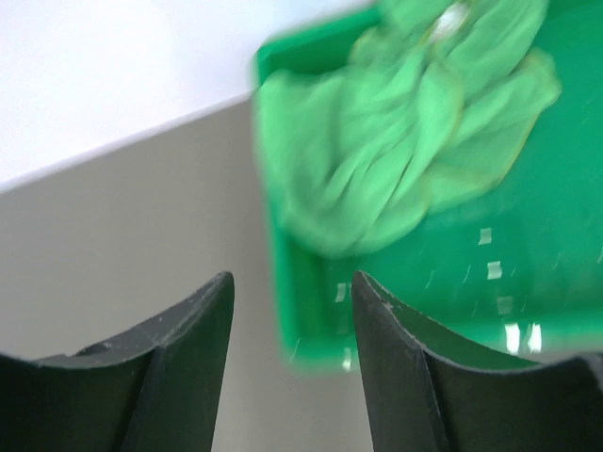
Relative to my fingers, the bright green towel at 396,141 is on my right.
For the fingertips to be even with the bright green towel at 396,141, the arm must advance 0.127 m.
